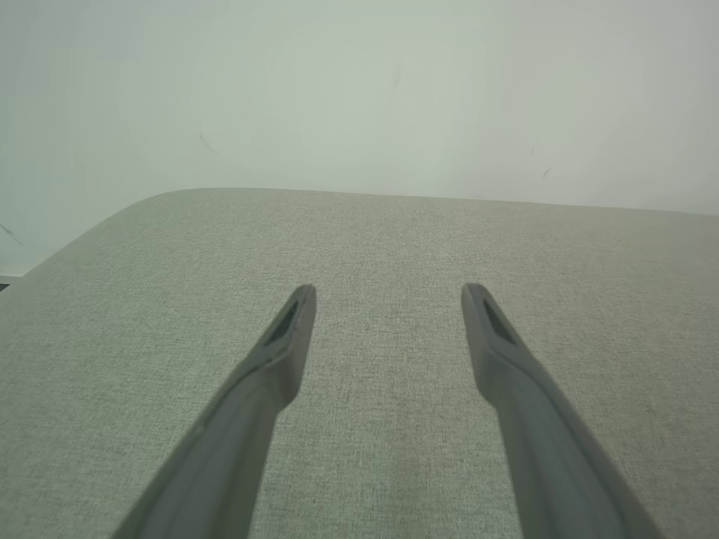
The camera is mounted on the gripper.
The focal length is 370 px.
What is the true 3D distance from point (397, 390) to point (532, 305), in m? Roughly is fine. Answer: I get 0.13 m.
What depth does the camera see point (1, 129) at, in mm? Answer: The depth is 650 mm.
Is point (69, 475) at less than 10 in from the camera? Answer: yes
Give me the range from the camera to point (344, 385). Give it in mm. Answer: About 215 mm.
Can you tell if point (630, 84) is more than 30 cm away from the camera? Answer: yes
